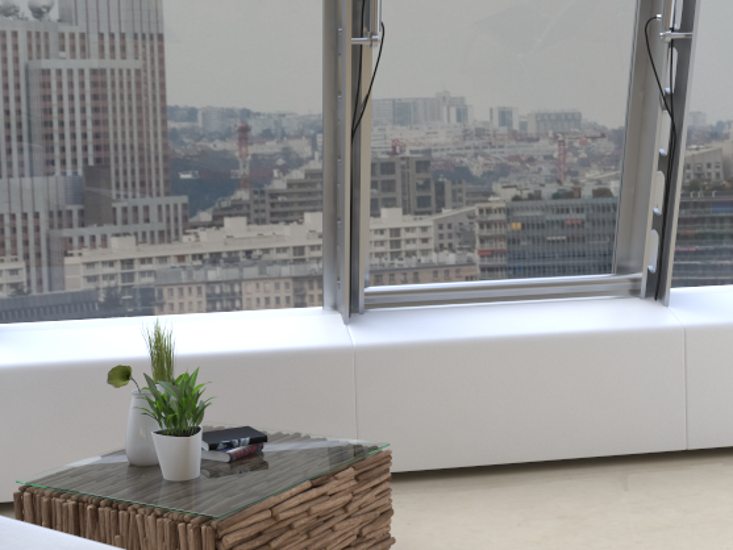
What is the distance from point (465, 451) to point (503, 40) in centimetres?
187

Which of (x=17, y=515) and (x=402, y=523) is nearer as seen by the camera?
(x=17, y=515)

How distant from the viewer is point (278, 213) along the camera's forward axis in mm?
5426

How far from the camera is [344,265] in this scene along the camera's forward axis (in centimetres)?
524

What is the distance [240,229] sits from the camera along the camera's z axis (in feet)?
17.8

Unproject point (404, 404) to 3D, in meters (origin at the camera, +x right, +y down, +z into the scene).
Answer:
(0.17, 0.57, 5.21)

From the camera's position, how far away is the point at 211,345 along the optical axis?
512 cm

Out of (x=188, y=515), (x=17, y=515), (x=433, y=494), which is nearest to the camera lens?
(x=188, y=515)

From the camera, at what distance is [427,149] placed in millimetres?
5430

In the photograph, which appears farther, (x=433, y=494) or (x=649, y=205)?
(x=649, y=205)

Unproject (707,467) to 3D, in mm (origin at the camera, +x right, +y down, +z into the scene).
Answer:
(1542, 870, 5331)

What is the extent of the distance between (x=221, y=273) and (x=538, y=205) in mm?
1553

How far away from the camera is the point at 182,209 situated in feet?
17.5

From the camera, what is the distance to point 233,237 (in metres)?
5.43

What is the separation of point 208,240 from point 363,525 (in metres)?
1.84

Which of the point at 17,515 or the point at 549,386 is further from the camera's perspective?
the point at 549,386

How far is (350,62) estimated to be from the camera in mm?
4891

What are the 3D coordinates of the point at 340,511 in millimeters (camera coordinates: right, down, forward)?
(-88, 791, 3964)

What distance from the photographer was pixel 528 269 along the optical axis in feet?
18.9

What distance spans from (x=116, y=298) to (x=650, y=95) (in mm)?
2655

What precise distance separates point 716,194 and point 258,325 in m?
2.35

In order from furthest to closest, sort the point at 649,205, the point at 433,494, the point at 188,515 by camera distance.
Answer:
the point at 649,205 → the point at 433,494 → the point at 188,515

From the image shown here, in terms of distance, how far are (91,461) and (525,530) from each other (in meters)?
1.66
